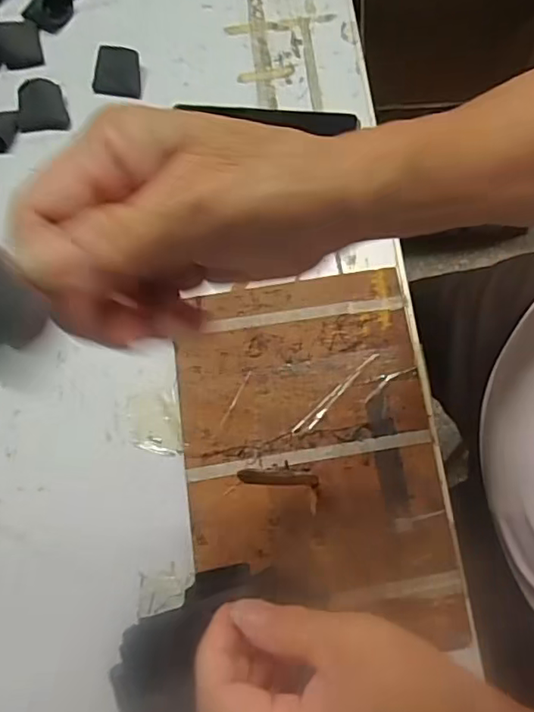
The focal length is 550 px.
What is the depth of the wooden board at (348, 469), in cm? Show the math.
Edge pixels: (338, 274), (338, 610)
Physical size ≈ 24.3 cm
Size in pixels = 610 - 274 = 336 px
Depth = focal length × physical size / size in pixels = 550 × 24.3 / 336 = 39.8 cm
